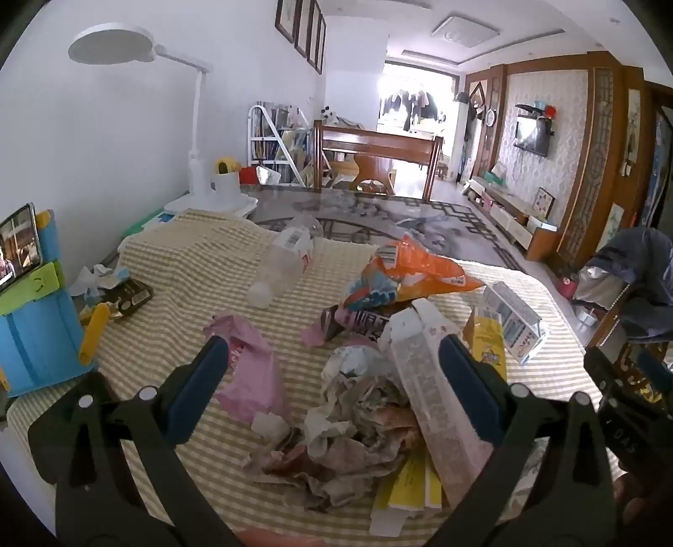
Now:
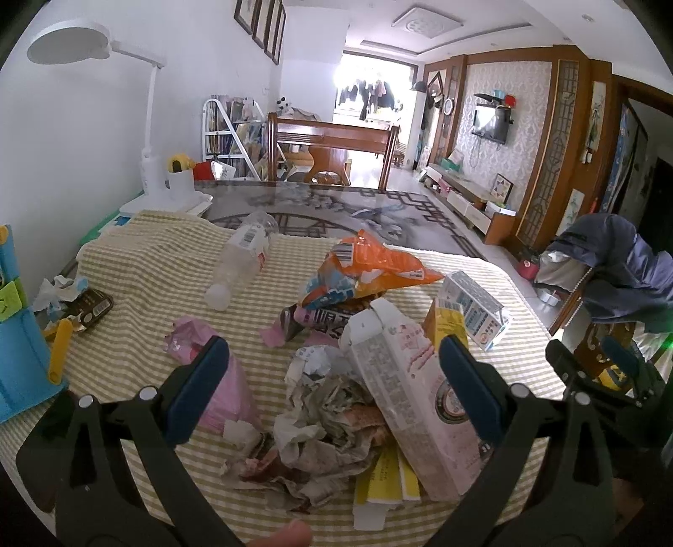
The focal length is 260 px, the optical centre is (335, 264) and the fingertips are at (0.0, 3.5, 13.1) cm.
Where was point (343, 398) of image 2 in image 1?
[378, 397]
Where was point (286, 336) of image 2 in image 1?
[325, 337]
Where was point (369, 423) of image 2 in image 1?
[401, 424]
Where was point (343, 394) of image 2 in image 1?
[378, 393]
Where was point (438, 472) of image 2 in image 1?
[464, 482]
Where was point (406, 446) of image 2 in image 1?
[436, 451]
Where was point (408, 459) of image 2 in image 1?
[436, 465]
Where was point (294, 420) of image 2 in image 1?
[327, 414]
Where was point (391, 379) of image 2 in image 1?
[427, 380]
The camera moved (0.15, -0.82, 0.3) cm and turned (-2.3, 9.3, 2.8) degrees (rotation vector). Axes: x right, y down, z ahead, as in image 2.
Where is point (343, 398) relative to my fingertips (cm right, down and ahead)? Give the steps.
Match in image 1: (378, 397)
Lens distortion: significant, but it mostly cancels in the depth
Corrected for the turn = (378, 397) rotated by (2.3, -9.3, -2.8) degrees = (341, 381)
Shift in y = 381 - 398 = -17 px
Pixels from centre = 381 - 264 = 117 px
Depth = (focal length × move down - pixels from centre × move ahead) / shift = (260 × (-0.82) - 117 × 0.3) / (-17) = (-213.2 - 35.1) / (-17) = -248.3 / (-17) = 14.6 cm
Right of the camera ≈ 0.5 cm
Down from the camera ≈ 8.3 cm
From the fingertips = (right, down, depth) - fingertips = (0.5, 8.3, 14.6) - (0.0, 3.5, 13.1) = (0.5, 4.8, 1.5) cm
Is that point where the fingertips would close? no
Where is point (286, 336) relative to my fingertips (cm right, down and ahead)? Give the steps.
Match in image 1: (325, 337)
Lens distortion: small
Corrected for the turn = (325, 337) rotated by (2.3, -9.3, -2.8) degrees = (286, 329)
Shift in y = 329 - 336 = -7 px, too small to triangulate
Depth by eye ≈ 26.1 cm
Right of the camera ≈ -5.1 cm
Down from the camera ≈ 7.6 cm
From the fingertips = (right, down, depth) - fingertips = (-5.1, 7.6, 26.1) - (0.0, 3.5, 13.1) = (-5.1, 4.1, 13.0) cm
Is that point where the fingertips would close? no
